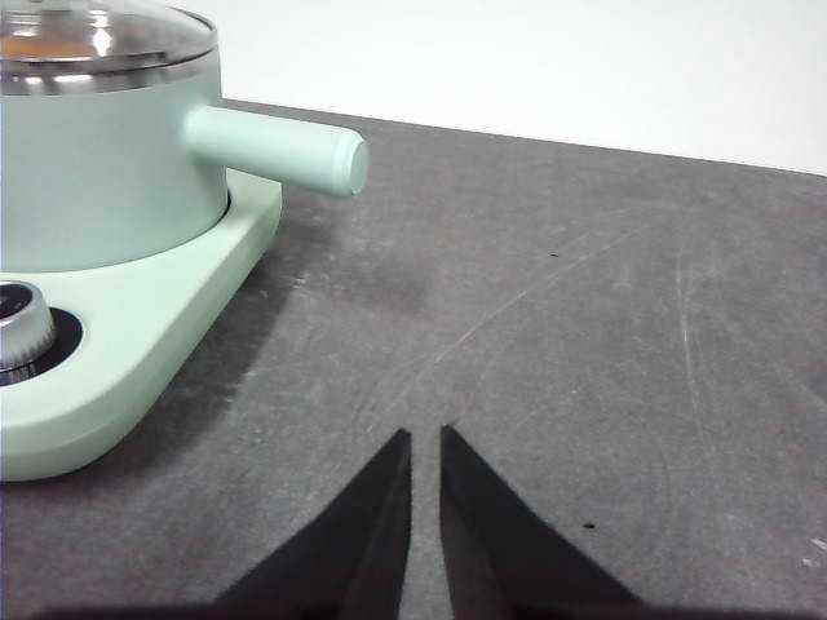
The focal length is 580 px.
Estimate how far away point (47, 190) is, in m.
0.248
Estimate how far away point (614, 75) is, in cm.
65.4
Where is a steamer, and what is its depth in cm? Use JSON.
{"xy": [105, 169], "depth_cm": 25.4}
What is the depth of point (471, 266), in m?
0.426
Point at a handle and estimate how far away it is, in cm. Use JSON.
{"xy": [278, 147], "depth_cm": 26.8}
